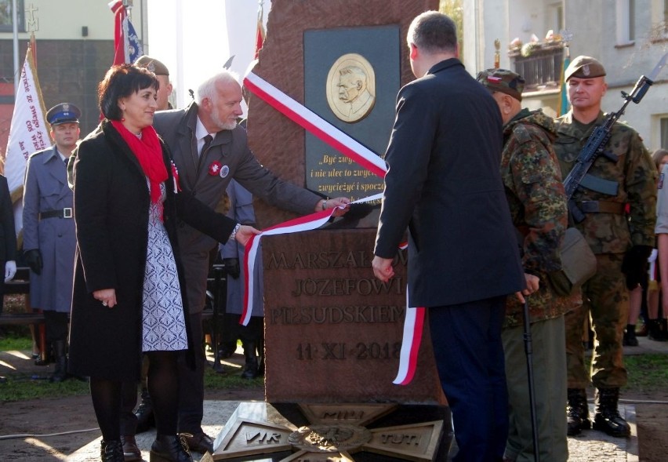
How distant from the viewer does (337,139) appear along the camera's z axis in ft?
16.9

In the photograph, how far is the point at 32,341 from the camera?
1088cm

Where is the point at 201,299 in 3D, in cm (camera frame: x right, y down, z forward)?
(-70, 36, 525)

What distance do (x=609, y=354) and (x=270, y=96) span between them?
235cm

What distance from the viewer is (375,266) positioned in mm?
4082

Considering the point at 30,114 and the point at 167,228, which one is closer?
the point at 167,228

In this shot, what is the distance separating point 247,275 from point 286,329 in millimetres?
350

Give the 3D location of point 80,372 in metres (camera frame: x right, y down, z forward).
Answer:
(-1.14, 0.63, 4.48)

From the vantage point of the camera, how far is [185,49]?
33.3ft

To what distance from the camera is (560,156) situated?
562 centimetres

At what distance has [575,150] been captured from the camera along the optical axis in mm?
5609

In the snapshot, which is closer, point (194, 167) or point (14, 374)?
point (194, 167)

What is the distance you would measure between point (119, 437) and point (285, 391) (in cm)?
96

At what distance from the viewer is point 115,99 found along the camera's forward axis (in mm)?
4582

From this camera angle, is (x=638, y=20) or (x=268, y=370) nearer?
(x=268, y=370)

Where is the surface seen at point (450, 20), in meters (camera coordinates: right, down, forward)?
(0.49, -0.88, 4.20)

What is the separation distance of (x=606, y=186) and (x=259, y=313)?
3.69 m

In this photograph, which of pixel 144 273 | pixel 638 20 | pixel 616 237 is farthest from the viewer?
pixel 638 20

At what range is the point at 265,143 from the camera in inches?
212

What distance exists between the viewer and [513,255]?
13.4ft

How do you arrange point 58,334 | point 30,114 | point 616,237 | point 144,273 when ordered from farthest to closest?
point 30,114
point 58,334
point 616,237
point 144,273

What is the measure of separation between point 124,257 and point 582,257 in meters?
2.08

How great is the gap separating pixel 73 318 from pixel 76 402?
3297 millimetres
